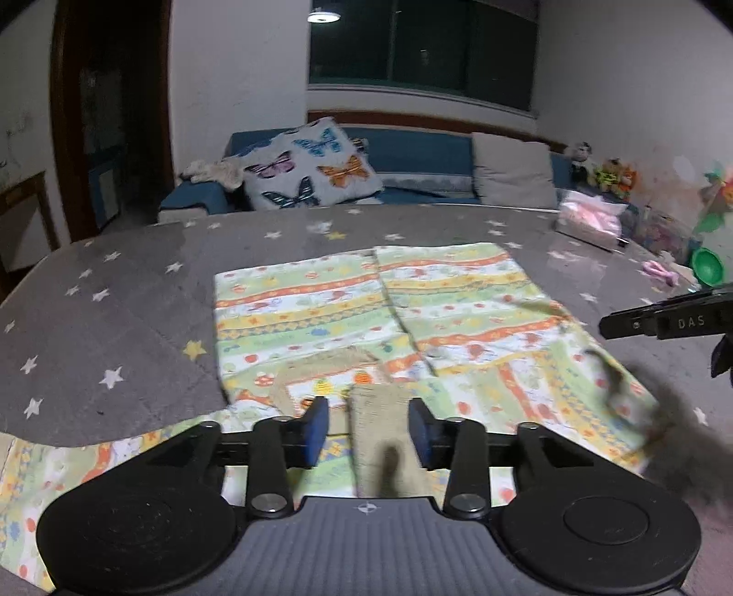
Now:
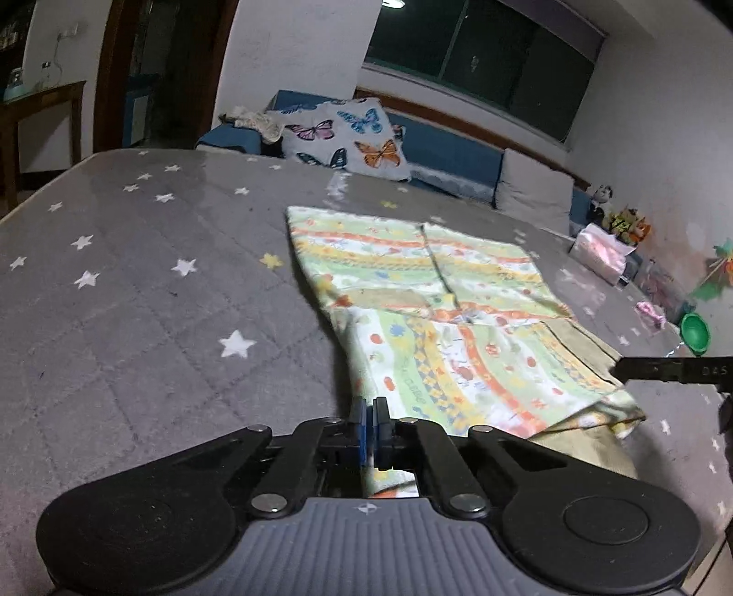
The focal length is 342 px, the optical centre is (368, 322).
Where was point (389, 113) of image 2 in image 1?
[347, 129]
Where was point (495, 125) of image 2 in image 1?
[456, 112]
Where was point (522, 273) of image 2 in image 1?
[501, 275]
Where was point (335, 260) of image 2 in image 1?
[263, 330]
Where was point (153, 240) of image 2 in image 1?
[87, 351]
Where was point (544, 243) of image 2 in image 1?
[526, 227]
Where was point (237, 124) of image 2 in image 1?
[194, 180]
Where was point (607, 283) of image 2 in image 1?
[605, 250]
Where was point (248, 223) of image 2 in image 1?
[175, 307]
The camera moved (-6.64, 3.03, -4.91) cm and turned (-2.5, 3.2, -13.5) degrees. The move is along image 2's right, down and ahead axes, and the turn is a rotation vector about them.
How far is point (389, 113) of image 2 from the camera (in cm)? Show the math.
In image 1: (347, 129)
Lens distortion: too large to triangulate
Depth ≈ 161.0 cm
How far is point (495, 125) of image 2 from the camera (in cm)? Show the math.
In image 1: (456, 112)
Lens distortion: too large to triangulate
Depth ≈ 218.5 cm
